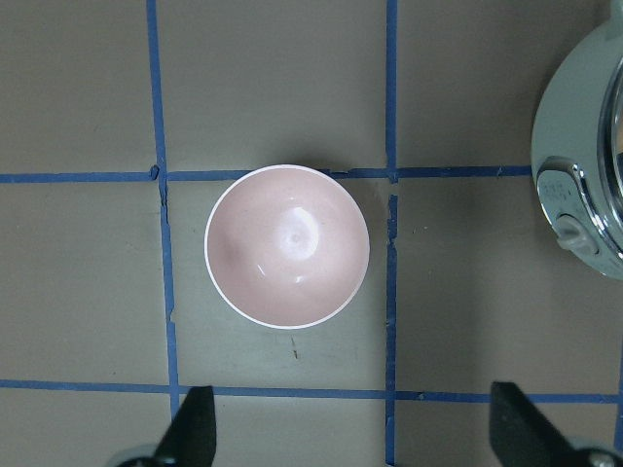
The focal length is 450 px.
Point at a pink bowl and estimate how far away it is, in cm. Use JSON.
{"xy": [288, 243], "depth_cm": 46.6}
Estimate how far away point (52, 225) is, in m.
0.490
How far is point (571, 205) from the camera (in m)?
0.346
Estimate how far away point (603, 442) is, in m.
0.473
